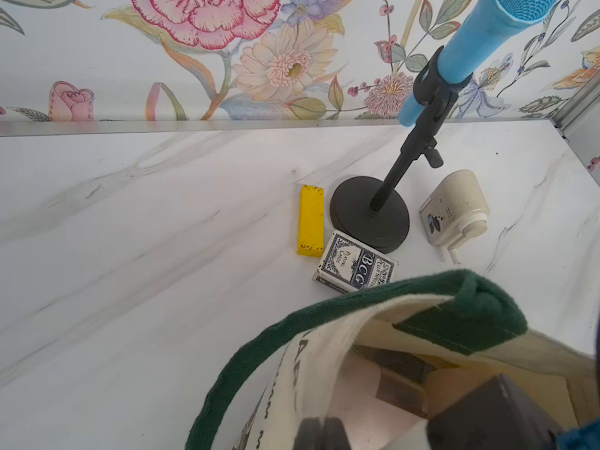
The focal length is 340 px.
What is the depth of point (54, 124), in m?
0.42
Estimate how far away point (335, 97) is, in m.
0.53
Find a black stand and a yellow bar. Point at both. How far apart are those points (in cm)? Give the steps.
Black stand: pixel (367, 209), depth ~ 45.1 cm
Yellow bar: pixel (313, 194), depth ~ 43.9 cm
Gap in the image plane ~ 7.2 cm
Depth gap = 45.1 - 43.9 = 1.2 cm
Straight-line distance = sqrt(gap in the image plane**2 + depth gap**2) = sqrt(7.2**2 + 1.2**2) = 7.3 cm
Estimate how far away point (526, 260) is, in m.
0.51
